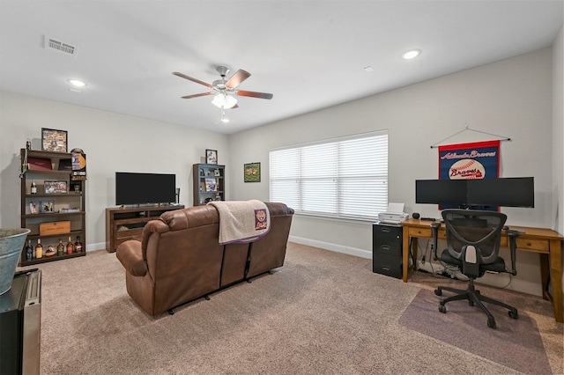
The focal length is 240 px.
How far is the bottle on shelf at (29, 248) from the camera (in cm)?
368.0
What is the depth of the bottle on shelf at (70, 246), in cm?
406.6
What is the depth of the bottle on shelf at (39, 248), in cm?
376.4
